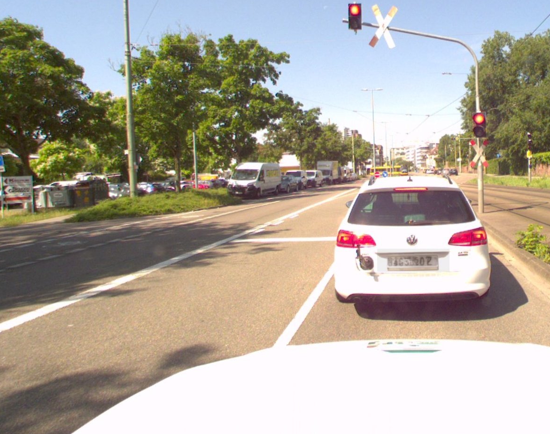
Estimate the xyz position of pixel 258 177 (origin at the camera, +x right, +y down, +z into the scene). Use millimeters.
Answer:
(-768, -2682, 32129)

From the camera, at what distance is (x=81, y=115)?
30595 mm

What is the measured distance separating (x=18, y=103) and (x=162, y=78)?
603cm

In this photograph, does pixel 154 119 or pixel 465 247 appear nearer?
pixel 465 247

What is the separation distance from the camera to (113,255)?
33.9ft

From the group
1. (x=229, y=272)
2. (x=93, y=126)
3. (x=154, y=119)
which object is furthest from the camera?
(x=93, y=126)

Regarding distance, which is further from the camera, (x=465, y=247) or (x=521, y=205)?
(x=521, y=205)

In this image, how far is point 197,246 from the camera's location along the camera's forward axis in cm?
1059

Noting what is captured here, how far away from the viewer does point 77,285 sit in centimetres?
745

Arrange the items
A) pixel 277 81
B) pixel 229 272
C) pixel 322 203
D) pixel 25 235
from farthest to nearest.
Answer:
pixel 277 81, pixel 322 203, pixel 25 235, pixel 229 272

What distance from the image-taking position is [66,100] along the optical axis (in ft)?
90.7

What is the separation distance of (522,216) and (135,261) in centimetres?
931

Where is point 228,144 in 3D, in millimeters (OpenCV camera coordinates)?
(-3278, -5767, 38059)

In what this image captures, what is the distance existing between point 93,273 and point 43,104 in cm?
2231

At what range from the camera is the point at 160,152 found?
3800 cm

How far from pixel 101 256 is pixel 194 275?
11.4ft

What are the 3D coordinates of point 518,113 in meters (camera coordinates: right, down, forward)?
(26.56, -11.05, 44.38)

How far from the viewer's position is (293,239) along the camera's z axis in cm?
1050

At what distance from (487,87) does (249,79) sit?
31455mm

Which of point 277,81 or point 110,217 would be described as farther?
point 277,81

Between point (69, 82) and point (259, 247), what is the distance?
68.7 ft

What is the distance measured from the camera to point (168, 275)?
7634 mm

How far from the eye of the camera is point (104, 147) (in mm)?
65380
